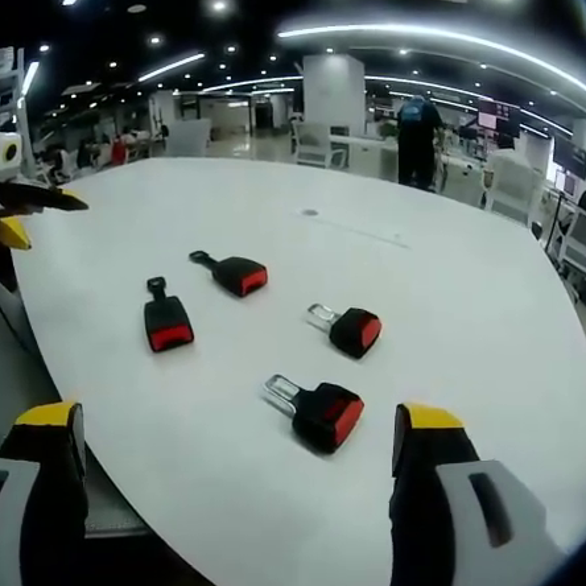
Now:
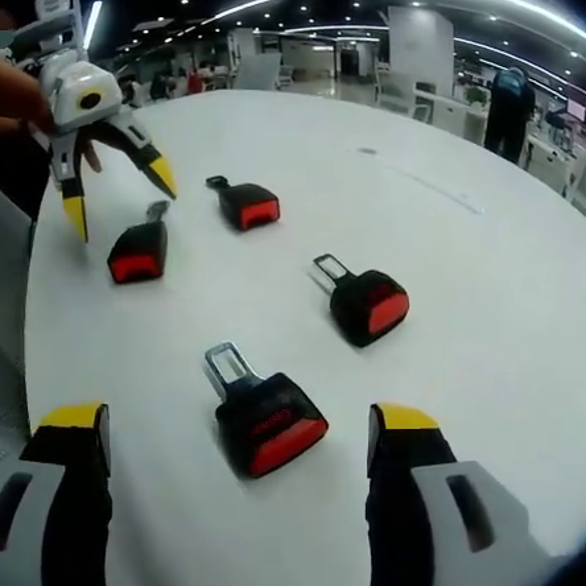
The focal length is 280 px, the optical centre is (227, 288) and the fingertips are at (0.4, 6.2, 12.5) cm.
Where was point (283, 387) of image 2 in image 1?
[332, 387]
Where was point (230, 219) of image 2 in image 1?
[228, 288]
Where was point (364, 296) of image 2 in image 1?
[354, 325]
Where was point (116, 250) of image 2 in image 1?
[149, 324]
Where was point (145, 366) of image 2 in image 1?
[215, 407]
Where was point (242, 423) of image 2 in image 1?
[314, 417]
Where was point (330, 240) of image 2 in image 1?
[310, 293]
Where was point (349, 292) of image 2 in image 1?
[343, 325]
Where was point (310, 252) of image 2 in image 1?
[301, 304]
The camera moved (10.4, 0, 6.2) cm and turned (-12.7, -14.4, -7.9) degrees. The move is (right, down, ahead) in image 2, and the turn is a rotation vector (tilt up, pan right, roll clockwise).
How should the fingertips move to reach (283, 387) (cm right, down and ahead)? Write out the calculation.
Same point in image 1: (332, 387)
Lens distortion: too large to triangulate
Depth by eye ~ 14.3 cm
Right of the camera ~ 3.0 cm
Down from the camera ~ 5.4 cm
Offset = (right, down, depth) - fingertips = (3.0, 5.4, 14.3) - (0.4, 6.2, 12.5) = (2.6, -0.8, 1.8) cm
Between the fingers? no
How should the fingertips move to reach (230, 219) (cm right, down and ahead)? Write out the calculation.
Same point in image 1: (228, 288)
Lens distortion: small
Corrected for the turn = (228, 288) rotated by (12.7, 14.4, 7.9) degrees = (305, 229)
Disparity in x = 305 - 230 = 75 px
Pixels from centre = 305 - 227 = 78 px
Depth = (focal length * move right - pixels from centre * move ahead) / disparity = (280 * 10.4 - 78 * 6.2) / 75 = (2912 - 483.6) / 75 = 2428.4 / 75 = 32.4 cm
Right of the camera = (x - centre x) * depth / focal length = (230 - 227) * 32.4 / 280 = 0.3 cm
Down from the camera = (y - centre y) * depth / focal length = (219 - 288) * 32.4 / 280 = -8.0 cm
Offset = (right, down, depth) - fingertips = (0.3, -8.0, 32.4) - (0.4, 6.2, 12.5) = (-0.1, -14.2, 19.9) cm
Between the fingers? no
